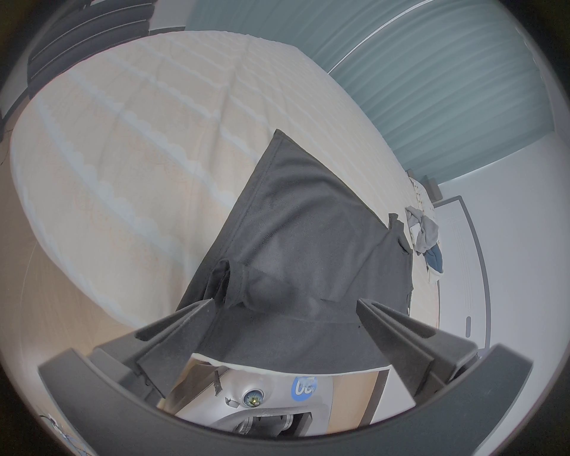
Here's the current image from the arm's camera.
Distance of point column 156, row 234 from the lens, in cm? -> About 10.7 centimeters from the camera.
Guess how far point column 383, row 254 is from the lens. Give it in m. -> Estimated at 0.321 meters.
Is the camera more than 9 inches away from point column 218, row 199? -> no
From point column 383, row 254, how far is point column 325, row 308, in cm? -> ~23.3 centimeters
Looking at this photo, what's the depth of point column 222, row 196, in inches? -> Roughly 6.0 inches.
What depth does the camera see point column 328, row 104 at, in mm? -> About 448 millimeters.
